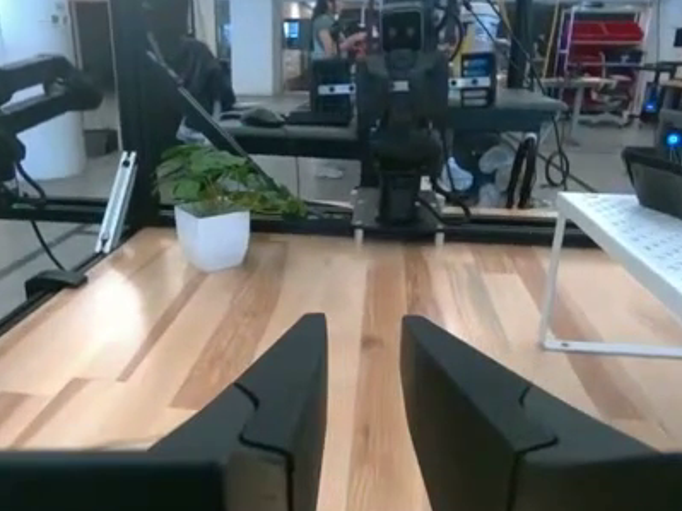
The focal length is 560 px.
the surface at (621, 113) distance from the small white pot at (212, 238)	411.0 cm
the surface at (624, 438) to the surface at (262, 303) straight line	51.1 cm
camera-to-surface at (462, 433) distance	7.6 cm
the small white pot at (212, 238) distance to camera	62.3 cm
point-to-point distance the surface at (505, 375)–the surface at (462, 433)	1.1 cm
